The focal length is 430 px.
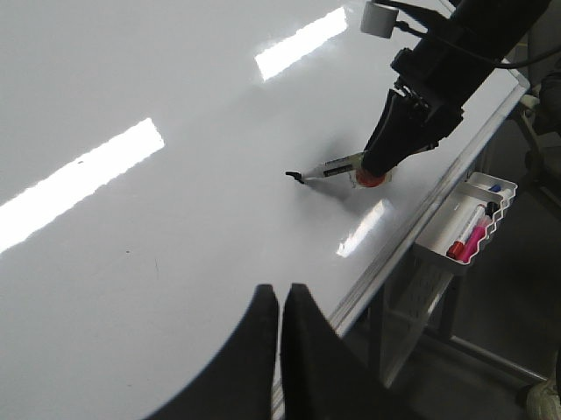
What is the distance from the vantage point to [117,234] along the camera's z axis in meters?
0.325

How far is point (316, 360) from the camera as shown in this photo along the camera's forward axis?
76mm

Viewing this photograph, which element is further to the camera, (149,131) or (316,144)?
(316,144)

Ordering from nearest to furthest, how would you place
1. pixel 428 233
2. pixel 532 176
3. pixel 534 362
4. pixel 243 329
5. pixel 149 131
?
1. pixel 243 329
2. pixel 149 131
3. pixel 428 233
4. pixel 532 176
5. pixel 534 362

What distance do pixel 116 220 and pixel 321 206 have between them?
0.190 metres

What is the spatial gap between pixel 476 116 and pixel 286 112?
33.1cm

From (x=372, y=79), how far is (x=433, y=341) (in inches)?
40.88

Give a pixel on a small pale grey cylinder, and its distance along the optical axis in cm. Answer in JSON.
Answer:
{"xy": [380, 18], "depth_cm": 33.2}

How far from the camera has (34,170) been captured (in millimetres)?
319

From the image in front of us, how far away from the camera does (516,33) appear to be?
325mm

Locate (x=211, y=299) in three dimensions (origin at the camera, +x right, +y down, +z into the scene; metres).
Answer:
(-0.054, 0.083, 0.335)

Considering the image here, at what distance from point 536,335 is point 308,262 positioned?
128.3 cm

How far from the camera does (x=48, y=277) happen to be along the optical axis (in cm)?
29.3

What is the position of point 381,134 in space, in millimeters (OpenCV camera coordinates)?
(88, -51, 378)

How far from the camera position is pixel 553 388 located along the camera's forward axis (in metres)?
0.865

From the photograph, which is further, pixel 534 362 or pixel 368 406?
pixel 534 362

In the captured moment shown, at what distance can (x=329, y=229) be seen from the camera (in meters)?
0.416

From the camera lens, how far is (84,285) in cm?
30.0
